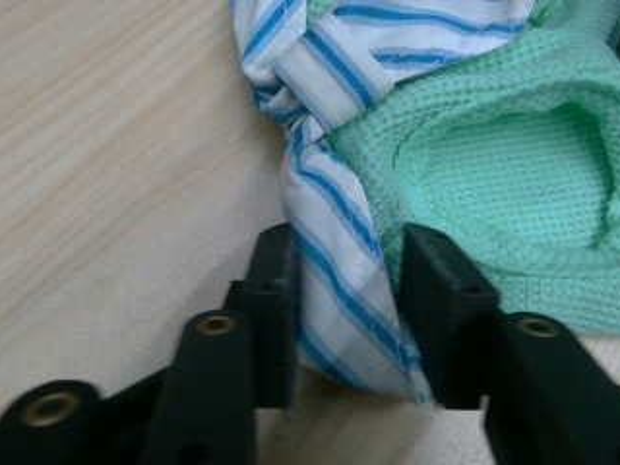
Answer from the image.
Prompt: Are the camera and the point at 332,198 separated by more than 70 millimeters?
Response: Yes

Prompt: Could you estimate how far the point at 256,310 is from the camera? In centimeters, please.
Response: 7.1 centimeters

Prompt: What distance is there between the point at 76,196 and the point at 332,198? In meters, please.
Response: 0.077 meters

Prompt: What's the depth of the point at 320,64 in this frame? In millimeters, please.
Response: 95 millimeters

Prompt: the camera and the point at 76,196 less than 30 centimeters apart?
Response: Yes

